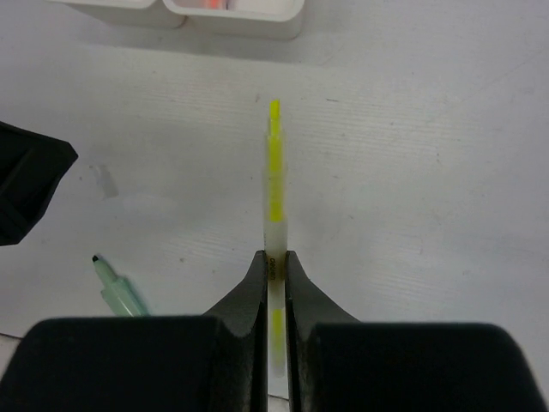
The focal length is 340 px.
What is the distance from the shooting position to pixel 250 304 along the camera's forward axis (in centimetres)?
9.1

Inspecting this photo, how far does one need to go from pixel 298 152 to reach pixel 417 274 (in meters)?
0.14

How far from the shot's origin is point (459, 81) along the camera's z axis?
26.5 centimetres

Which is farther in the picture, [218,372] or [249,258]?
[249,258]

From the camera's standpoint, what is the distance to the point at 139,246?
0.32 meters

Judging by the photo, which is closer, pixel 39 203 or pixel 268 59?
pixel 39 203

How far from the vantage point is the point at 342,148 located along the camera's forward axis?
11.12 inches

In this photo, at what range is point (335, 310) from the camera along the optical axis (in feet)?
0.29

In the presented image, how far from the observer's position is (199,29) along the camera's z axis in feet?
0.94

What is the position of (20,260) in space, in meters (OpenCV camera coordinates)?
(-0.263, 0.050, 0.336)

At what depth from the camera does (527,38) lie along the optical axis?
0.26 m

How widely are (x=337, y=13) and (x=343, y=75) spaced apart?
0.164 ft

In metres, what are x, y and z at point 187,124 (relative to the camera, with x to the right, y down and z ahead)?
(-0.083, -0.077, 0.298)

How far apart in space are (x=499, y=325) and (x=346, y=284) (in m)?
0.13

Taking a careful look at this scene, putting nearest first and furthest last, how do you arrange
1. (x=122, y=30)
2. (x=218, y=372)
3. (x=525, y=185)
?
1. (x=218, y=372)
2. (x=525, y=185)
3. (x=122, y=30)

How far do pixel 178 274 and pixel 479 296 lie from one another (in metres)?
0.27

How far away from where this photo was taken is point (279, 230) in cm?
14.4
